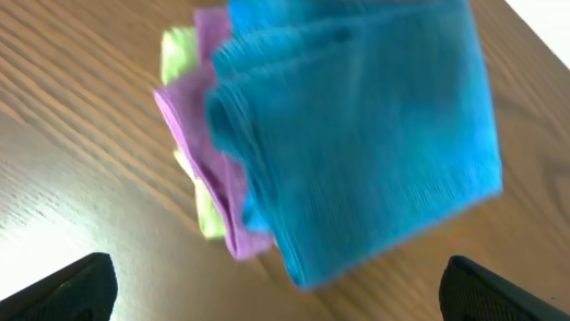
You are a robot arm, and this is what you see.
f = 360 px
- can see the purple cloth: Yes
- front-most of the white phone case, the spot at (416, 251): Not in view
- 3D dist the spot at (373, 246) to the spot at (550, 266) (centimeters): 32.1
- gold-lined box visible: No
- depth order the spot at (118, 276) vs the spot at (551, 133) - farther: spot at (551, 133)
